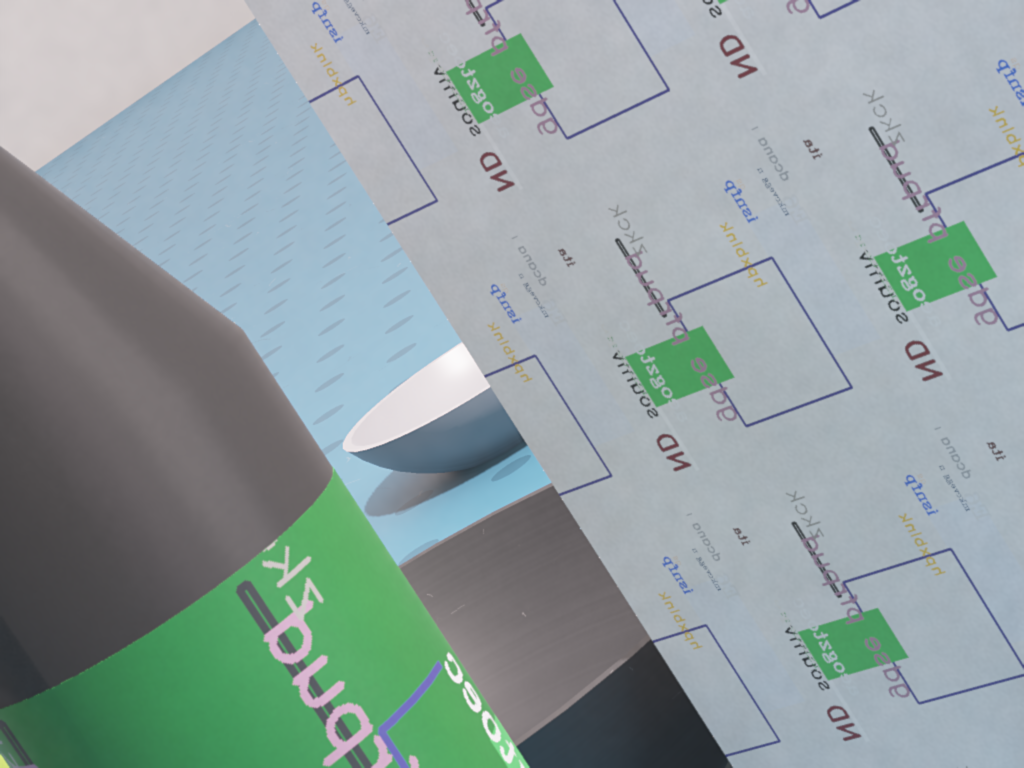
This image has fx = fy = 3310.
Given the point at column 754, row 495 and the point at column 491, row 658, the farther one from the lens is the point at column 491, row 658.
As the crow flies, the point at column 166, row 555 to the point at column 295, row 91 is 90.6in.
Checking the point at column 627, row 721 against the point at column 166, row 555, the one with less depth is the point at column 166, row 555.
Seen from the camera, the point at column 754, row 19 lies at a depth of 18.5in.
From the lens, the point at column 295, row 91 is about 106.7in away.
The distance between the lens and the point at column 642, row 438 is 20.5in.
